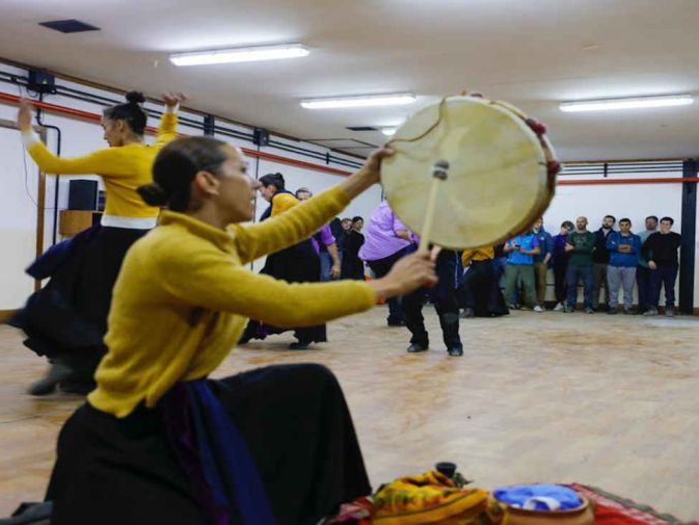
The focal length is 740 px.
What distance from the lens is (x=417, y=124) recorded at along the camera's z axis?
1892 mm

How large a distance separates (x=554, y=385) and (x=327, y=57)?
14.8ft

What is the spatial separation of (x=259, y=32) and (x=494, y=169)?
5.67 m

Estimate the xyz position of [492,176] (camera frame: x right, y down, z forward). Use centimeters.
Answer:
(34, -21, 175)

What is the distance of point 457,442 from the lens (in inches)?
122

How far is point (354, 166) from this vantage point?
1524 cm

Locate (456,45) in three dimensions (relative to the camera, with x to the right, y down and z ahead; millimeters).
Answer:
(1043, -2115, 7128)

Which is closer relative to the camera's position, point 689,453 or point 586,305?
point 689,453

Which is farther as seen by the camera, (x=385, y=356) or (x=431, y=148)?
(x=385, y=356)

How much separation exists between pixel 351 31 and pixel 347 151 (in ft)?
25.4

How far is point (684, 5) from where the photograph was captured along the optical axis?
569cm

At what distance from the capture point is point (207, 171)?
5.62 feet

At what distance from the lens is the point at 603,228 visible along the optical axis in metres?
13.1

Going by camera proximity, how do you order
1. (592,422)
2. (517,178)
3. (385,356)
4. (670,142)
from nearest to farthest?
(517,178), (592,422), (385,356), (670,142)

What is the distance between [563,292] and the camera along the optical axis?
44.1 ft

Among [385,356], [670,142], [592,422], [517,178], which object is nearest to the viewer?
[517,178]

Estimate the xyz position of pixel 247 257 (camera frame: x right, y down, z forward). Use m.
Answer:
(-0.27, -0.01, 1.99)

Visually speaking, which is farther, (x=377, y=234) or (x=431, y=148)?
(x=377, y=234)

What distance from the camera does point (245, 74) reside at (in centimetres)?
857

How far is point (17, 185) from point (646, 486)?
7.87 meters

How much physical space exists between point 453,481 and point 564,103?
8056mm

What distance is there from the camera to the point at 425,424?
342cm

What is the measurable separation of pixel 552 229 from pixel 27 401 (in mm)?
12050
